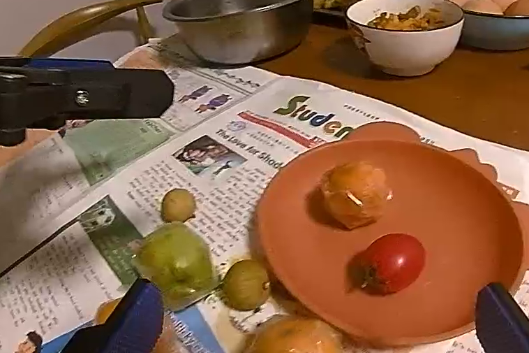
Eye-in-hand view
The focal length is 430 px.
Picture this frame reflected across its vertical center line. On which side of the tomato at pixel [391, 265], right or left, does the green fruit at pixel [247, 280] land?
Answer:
right
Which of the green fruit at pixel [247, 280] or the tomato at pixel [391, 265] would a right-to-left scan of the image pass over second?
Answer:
the green fruit
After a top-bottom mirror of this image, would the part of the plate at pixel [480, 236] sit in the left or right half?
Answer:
right
